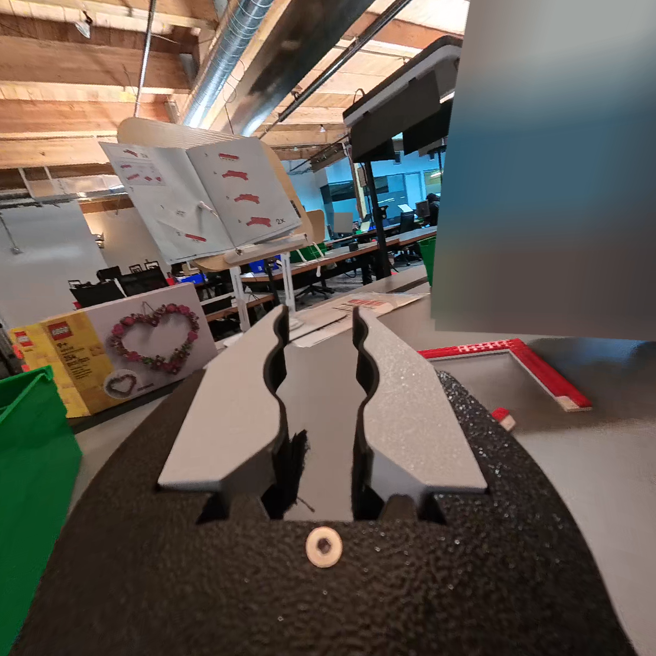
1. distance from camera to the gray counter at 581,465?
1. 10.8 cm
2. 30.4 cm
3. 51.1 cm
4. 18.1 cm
4.
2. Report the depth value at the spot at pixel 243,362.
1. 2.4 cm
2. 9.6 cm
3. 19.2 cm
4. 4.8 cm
2.
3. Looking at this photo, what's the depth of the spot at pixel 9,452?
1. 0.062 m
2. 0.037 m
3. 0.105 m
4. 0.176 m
4.
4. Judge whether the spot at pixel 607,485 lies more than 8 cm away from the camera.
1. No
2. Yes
2.
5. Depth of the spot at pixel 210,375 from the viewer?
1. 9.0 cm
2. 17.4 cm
1.
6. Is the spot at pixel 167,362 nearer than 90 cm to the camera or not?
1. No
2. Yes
2.
